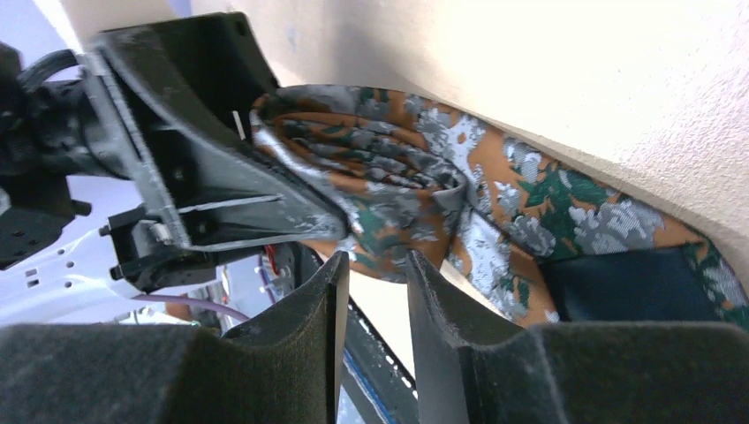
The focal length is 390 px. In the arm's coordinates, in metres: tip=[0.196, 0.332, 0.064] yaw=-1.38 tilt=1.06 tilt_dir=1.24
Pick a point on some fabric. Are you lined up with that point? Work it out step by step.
Fabric: pixel (445, 190)
Where the gripper would land if it went straight down: (448, 233)
Error right in the picture ≈ -0.002 m
Error up in the picture ≈ 0.019 m
Picture right, in the arm's axes = (cos(yaw), sin(yaw)) = (cos(-1.38), sin(-1.38)) = (0.190, -0.982)
Picture up, in the arm's axes = (-sin(yaw), cos(yaw)) = (0.982, 0.190)
Move = error right · picture right + error up · picture up = -0.002 · (0.190, -0.982) + 0.019 · (0.982, 0.190) = (0.018, 0.006) m
Target = tip + move = (0.196, 0.332) + (0.018, 0.006) = (0.214, 0.338) m
Length of the move = √(0.018² + 0.006²) = 0.019 m
Lined up (within 0.02 m)? 0.019 < 0.02, so yes
